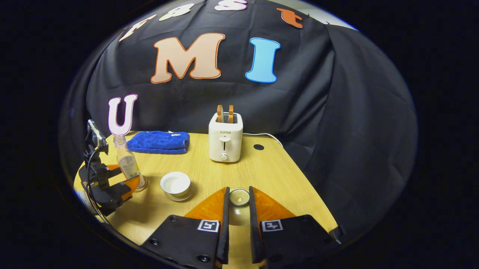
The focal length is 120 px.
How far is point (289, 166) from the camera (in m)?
0.484
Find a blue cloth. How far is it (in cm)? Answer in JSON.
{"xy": [148, 142], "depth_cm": 47.3}
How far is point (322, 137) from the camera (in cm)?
63.6
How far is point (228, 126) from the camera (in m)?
0.430
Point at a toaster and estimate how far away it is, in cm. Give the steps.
Position in the image: (225, 133)
Opposite edges: (208, 137), (241, 138)
Size in the image = sqrt((241 - 208)^2 + (138 - 137)^2) = 33 px
Actual size ≈ 12.2 cm
Depth = focal length * actual size / size in the image = 120 * 12.2 / 33 = 44.4 cm
